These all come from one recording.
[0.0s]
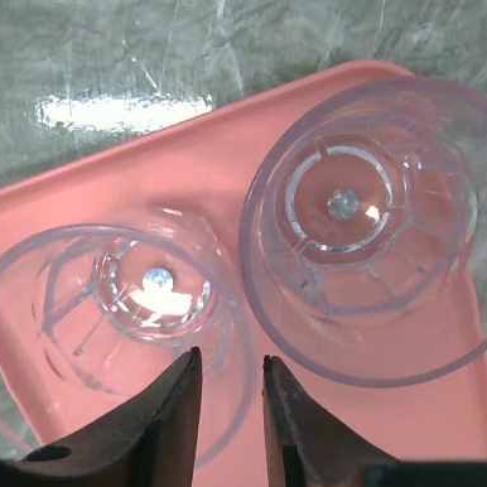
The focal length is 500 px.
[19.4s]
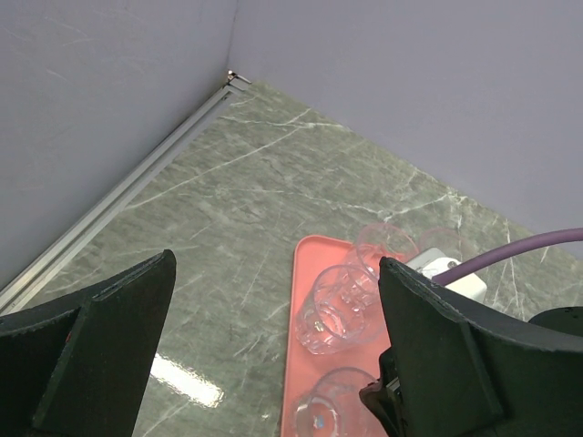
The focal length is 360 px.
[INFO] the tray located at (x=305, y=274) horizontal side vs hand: Right
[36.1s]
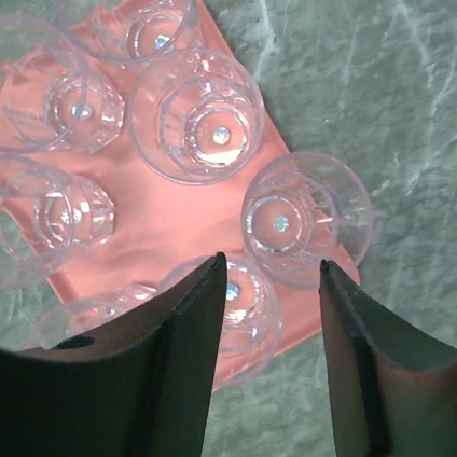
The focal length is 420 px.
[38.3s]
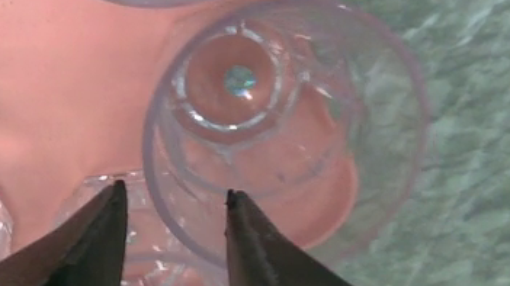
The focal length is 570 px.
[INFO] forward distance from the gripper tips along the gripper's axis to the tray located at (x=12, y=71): 83 mm
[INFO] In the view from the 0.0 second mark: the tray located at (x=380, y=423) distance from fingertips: 133 mm
